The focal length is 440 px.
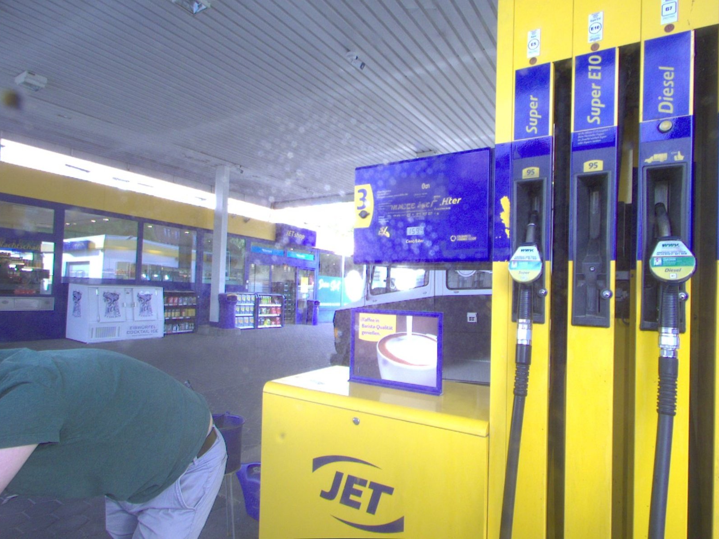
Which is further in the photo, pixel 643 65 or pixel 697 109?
pixel 697 109

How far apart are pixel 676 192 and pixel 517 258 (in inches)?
19.3

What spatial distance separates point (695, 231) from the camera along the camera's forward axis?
114 cm

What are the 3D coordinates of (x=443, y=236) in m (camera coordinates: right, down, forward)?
(0.30, -0.11, 1.52)

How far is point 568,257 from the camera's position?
4.47 feet

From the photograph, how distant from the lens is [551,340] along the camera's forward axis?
4.84 meters

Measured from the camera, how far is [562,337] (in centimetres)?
482

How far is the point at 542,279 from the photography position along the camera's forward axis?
1180mm

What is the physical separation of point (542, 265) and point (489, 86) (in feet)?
1.56

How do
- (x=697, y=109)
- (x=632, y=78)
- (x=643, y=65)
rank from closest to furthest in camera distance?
(x=643, y=65) < (x=697, y=109) < (x=632, y=78)

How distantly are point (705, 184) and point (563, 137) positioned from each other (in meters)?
0.40

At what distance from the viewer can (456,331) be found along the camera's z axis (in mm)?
5446

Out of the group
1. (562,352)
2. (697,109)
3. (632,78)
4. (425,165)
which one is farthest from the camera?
(562,352)

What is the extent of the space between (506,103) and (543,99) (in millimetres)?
90

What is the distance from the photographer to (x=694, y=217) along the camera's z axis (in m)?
1.18

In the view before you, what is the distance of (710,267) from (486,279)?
1.67ft

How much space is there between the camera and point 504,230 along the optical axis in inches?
47.5

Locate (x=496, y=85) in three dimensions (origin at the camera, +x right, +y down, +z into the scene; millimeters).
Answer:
(369, -465, 1176)

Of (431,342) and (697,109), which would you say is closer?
(697,109)

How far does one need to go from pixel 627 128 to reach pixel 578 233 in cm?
34

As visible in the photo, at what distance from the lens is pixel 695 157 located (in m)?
1.15

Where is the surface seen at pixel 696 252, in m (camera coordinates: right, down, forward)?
(0.79, -0.04, 1.05)

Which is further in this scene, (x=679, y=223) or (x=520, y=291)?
(x=520, y=291)
